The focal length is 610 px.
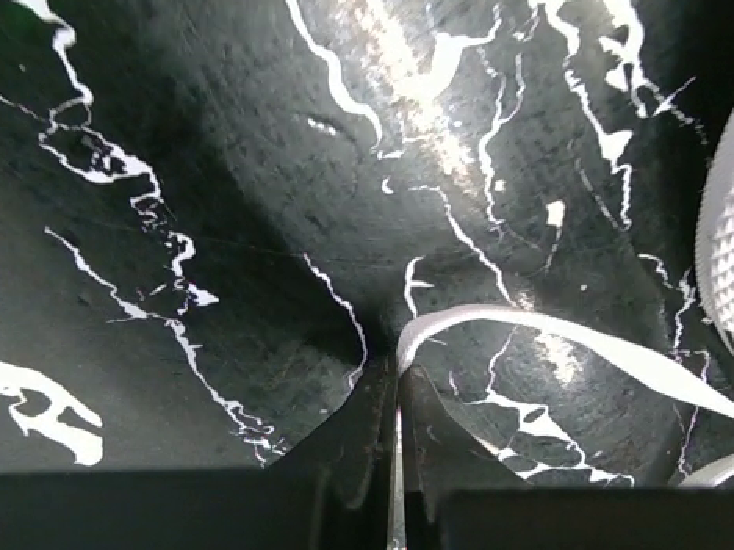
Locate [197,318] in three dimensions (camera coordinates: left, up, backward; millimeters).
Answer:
(36, -9, -133)

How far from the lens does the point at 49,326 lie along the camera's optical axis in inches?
4.92

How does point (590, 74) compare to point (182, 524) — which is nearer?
point (182, 524)

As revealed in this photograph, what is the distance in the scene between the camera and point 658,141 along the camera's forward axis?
144 millimetres

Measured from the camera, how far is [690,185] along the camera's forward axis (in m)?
0.15

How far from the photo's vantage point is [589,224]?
0.15 metres

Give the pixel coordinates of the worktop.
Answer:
(144, 149)

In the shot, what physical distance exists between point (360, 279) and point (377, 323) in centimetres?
1.3

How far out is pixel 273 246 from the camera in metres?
0.13

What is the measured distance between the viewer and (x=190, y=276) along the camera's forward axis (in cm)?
12.8

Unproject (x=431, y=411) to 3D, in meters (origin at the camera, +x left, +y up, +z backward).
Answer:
(-0.011, -0.024, -0.108)

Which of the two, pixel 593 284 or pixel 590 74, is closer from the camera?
pixel 590 74

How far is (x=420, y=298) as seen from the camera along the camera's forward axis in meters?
0.15

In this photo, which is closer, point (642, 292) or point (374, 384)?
point (374, 384)

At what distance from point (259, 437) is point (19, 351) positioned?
0.186ft

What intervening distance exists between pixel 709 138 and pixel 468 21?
0.07m

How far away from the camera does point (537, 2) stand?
0.12m

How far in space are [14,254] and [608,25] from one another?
0.13 meters
